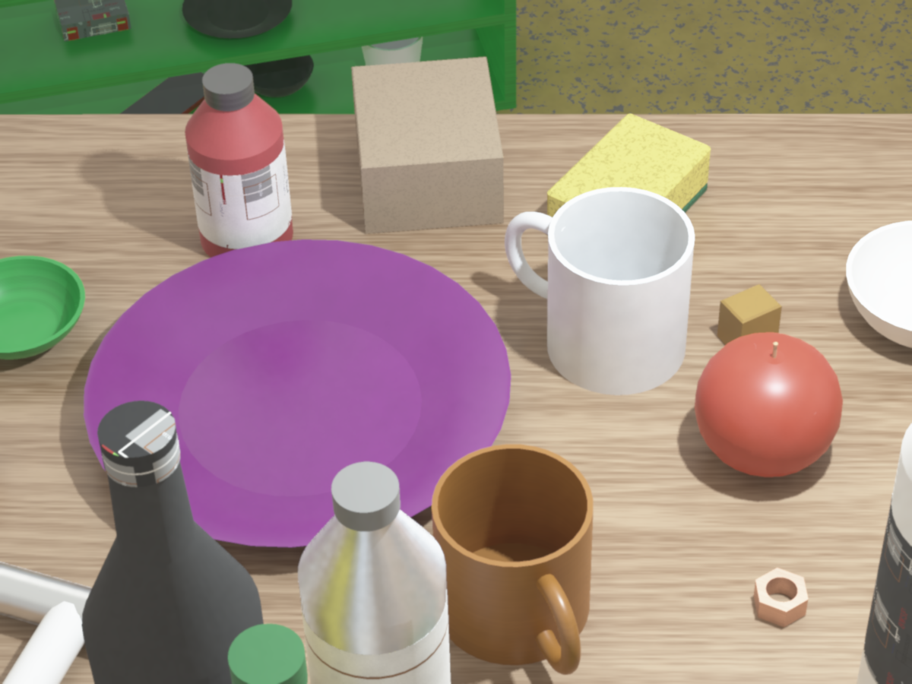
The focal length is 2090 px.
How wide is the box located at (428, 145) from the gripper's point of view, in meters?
0.09

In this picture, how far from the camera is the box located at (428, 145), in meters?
1.31

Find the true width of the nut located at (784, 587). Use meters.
0.03

